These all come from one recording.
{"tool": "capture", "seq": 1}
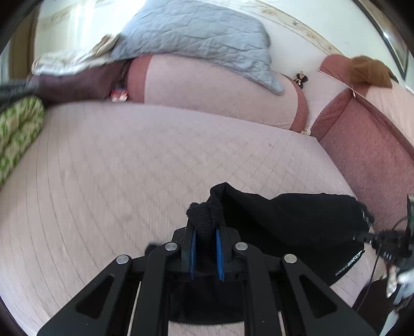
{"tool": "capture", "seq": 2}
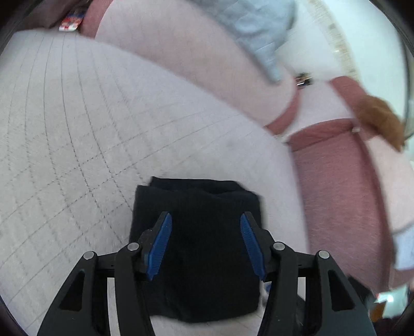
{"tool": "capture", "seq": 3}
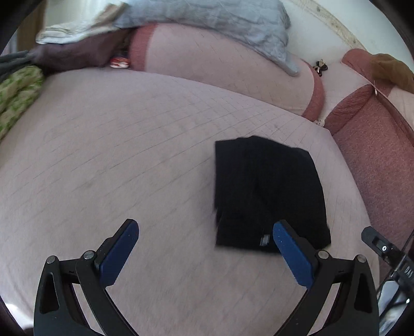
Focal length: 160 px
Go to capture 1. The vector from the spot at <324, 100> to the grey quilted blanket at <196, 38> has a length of 0.65 meters.
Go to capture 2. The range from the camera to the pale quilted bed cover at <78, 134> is 0.16 meters.
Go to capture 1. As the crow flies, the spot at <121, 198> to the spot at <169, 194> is 0.08 meters.
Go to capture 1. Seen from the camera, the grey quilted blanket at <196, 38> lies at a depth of 0.40 meters.
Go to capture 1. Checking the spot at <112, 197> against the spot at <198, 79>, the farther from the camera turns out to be the spot at <198, 79>.
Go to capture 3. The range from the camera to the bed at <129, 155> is 0.23 meters.
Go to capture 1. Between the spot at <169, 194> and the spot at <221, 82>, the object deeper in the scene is the spot at <221, 82>.
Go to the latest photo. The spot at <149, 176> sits 0.22 meters from the camera.
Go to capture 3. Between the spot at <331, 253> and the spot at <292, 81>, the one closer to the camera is the spot at <331, 253>.
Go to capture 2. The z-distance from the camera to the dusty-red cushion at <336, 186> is 0.48 meters.
